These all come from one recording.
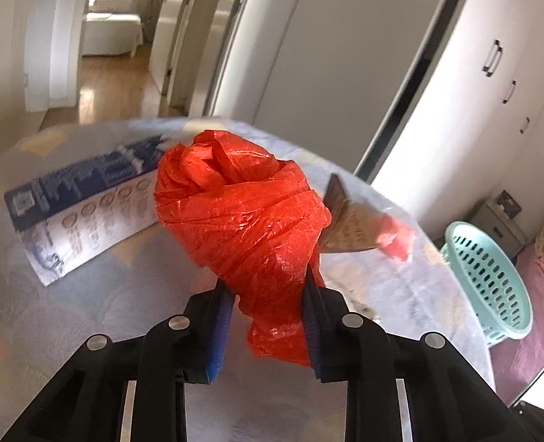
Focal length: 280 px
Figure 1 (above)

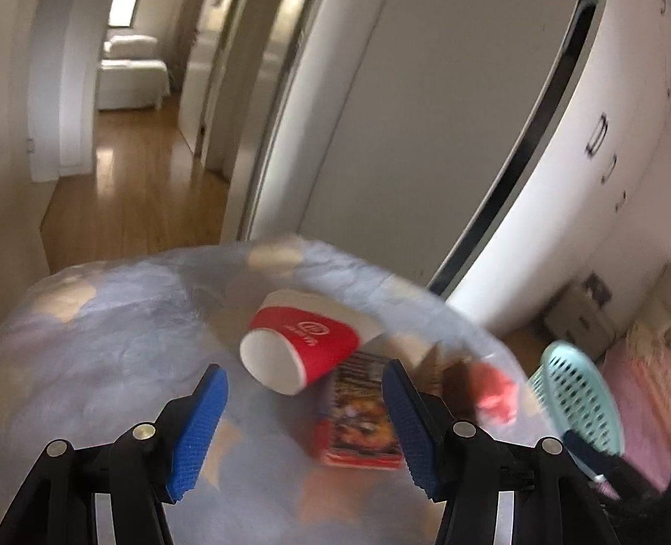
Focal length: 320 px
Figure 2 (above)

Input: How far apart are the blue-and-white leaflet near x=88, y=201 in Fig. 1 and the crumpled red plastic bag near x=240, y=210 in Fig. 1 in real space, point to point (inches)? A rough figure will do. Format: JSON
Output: {"value_in": 4}
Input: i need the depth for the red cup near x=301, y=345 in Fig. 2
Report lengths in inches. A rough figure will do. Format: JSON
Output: {"value_in": 7}
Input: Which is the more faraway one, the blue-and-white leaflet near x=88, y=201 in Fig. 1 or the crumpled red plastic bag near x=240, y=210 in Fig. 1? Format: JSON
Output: {"value": "blue-and-white leaflet"}
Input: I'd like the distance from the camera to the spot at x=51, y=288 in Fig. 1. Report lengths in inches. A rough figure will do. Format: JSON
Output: {"value_in": 5}
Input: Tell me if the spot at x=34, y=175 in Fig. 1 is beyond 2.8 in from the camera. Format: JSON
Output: {"value": true}
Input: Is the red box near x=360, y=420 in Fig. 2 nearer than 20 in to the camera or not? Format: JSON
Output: {"value": true}
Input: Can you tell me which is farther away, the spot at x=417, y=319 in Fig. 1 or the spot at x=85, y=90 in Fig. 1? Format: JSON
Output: {"value": "spot at x=85, y=90 in Fig. 1"}
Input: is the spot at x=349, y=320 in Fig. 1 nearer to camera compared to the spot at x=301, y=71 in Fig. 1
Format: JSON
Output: {"value": true}
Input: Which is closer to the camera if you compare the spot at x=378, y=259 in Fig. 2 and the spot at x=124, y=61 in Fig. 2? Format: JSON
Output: {"value": "spot at x=378, y=259 in Fig. 2"}
